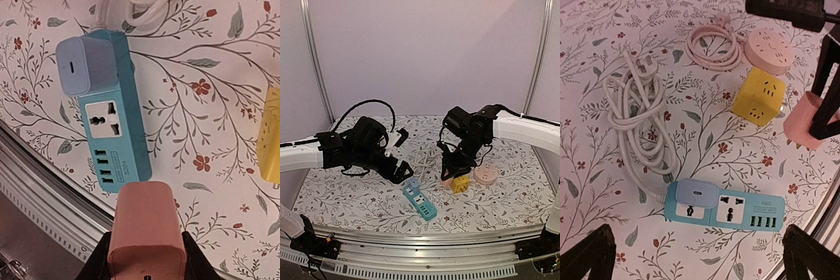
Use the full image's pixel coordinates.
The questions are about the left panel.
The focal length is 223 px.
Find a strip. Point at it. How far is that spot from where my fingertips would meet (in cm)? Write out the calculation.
Where the fingertips would meet: at (147, 241), depth ≈ 9.3 cm
Strip: at (118, 141), depth ≈ 20.3 cm
Forward = object depth − fingertip depth = 20.3 − 9.3 = 11.0 cm
Right of the fingertips ≈ -2.5 cm
Down from the fingertips ≈ -3.9 cm
Straight-line distance = √(forward² + right² + down²) = √(11.0² + (-2.5)² + (-3.9)²) = 11.9 cm
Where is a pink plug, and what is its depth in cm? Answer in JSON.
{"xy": [146, 233], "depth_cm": 6.9}
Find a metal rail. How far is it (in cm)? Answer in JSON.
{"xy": [19, 187], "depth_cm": 34.6}
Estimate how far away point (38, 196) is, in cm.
33.3
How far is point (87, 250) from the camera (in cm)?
32.3
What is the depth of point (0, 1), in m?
0.251
